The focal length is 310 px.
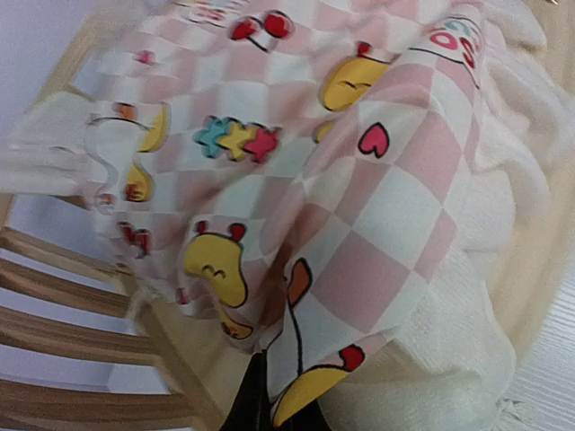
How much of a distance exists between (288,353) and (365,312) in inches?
0.92

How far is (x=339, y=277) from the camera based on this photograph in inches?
3.29

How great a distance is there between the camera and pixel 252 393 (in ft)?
0.228

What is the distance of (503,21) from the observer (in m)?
0.182

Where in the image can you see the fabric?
(359, 206)

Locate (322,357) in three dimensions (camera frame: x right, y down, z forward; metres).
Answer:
(0.011, 0.038, 0.073)

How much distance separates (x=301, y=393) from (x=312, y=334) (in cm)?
1.6

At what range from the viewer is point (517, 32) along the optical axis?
181mm

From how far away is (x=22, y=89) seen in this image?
0.312 meters

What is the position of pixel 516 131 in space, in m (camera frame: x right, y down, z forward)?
(0.173, -0.057, 0.172)

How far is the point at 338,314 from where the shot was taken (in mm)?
78

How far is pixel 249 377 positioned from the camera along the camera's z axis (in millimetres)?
78

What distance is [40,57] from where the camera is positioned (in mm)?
316
